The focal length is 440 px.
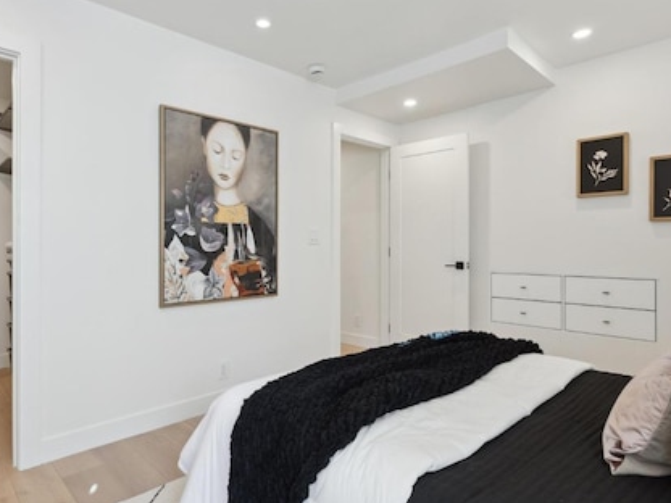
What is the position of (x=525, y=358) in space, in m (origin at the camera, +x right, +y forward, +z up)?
(0.88, 2.20, -0.51)

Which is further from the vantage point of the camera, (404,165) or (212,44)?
(404,165)

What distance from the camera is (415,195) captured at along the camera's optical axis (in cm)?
435

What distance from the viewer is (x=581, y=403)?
173 cm

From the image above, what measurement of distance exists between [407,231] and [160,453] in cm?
296

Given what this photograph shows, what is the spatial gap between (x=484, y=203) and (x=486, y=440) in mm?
3061

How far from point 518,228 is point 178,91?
2.92 m

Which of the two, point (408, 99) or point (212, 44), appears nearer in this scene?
point (212, 44)

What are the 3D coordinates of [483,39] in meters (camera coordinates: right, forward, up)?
(0.97, 3.07, 1.43)

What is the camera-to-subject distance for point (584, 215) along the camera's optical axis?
3.60m

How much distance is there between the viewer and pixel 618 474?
47.1 inches

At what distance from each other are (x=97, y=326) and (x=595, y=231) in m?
3.56

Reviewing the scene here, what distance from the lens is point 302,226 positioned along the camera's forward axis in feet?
12.1

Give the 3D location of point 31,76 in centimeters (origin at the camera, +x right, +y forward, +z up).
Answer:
(-162, 215, 93)

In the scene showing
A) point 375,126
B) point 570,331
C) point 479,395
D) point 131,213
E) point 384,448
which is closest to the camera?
point 384,448

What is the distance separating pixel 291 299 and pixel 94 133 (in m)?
1.91

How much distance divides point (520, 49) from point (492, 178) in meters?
1.19

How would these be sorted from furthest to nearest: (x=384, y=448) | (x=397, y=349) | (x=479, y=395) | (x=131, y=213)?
1. (x=131, y=213)
2. (x=397, y=349)
3. (x=479, y=395)
4. (x=384, y=448)

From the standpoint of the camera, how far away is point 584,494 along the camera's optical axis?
1099mm

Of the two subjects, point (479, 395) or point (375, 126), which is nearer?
point (479, 395)

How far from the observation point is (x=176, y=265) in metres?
2.80

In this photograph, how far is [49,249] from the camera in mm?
2230

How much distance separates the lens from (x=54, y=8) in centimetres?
225
